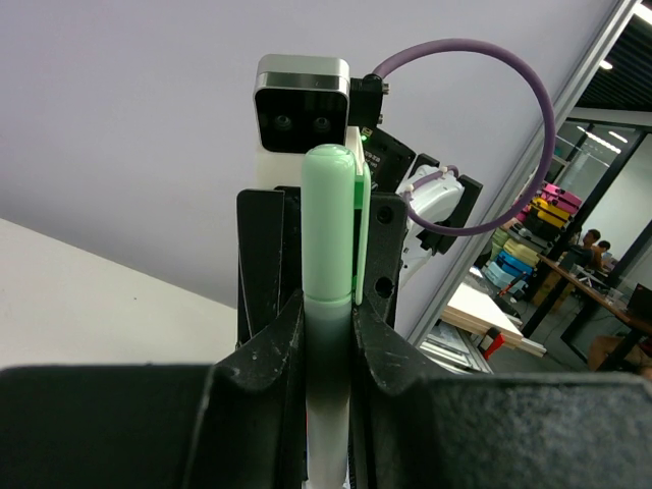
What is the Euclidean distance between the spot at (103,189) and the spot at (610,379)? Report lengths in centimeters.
Approximately 89.7 centimetres
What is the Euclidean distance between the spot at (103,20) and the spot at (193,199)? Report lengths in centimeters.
Approximately 33.7 centimetres
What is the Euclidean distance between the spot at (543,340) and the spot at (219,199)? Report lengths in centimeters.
Approximately 418.0 centimetres
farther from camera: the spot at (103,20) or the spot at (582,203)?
The spot at (582,203)
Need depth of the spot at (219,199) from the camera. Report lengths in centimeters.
Approximately 79.9 centimetres
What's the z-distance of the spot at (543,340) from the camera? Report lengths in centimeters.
Approximately 406.0 centimetres
